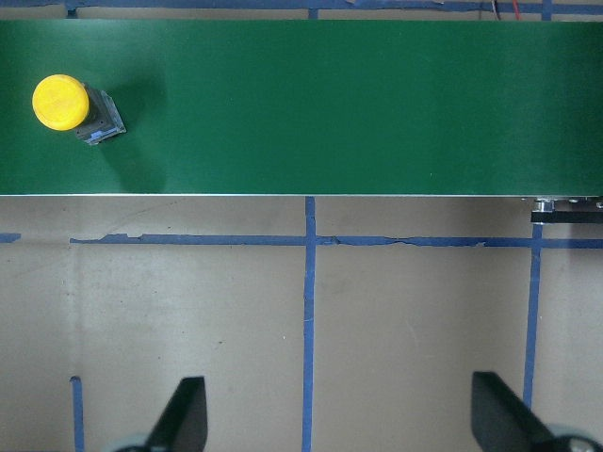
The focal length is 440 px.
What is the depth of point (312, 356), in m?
0.469
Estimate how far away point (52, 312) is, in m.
0.462
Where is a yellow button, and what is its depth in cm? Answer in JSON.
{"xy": [61, 104], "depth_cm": 31.0}
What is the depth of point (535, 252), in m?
0.460
